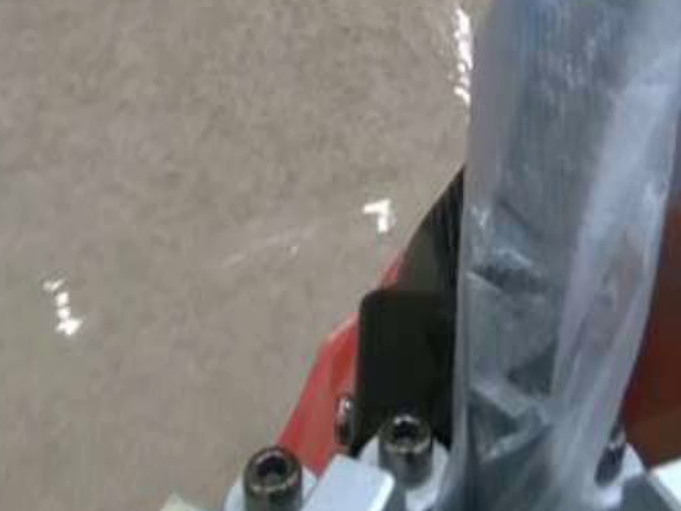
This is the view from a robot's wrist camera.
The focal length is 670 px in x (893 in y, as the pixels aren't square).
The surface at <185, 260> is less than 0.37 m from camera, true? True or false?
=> false
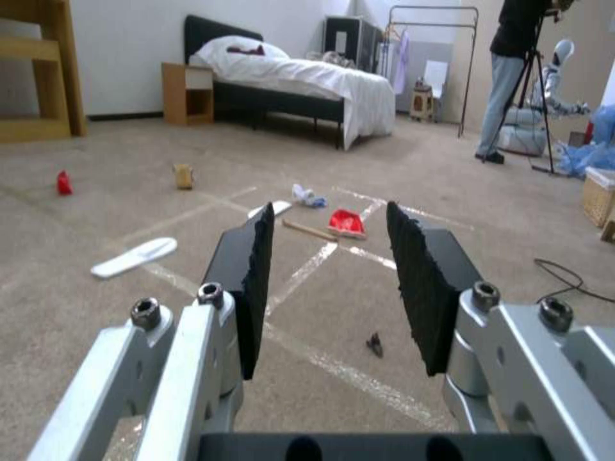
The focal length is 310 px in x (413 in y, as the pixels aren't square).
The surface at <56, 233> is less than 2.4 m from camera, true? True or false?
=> true
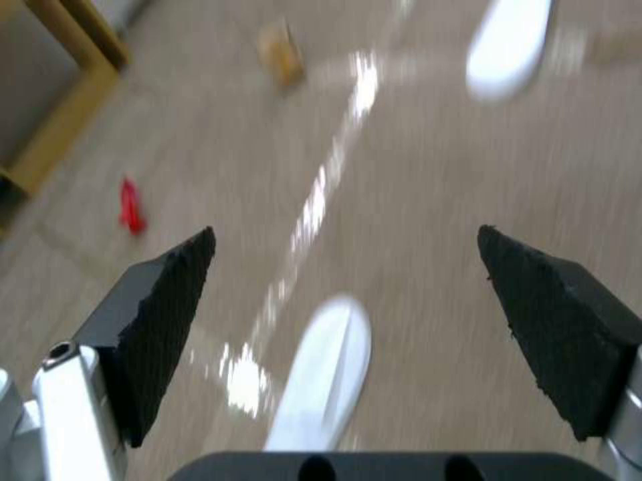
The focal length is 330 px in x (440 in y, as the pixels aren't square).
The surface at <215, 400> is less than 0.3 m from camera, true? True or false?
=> false
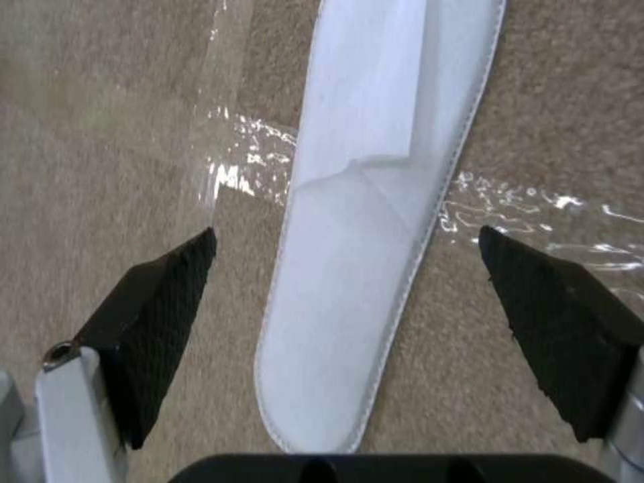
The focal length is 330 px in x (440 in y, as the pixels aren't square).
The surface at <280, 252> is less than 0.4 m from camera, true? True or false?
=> true
